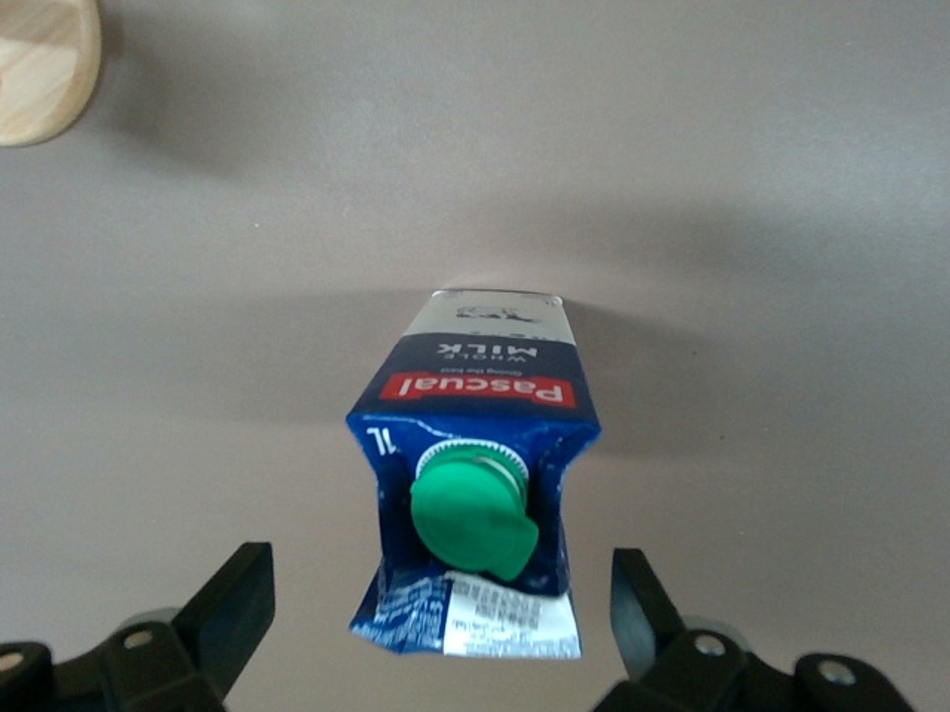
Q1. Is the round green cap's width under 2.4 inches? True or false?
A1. True

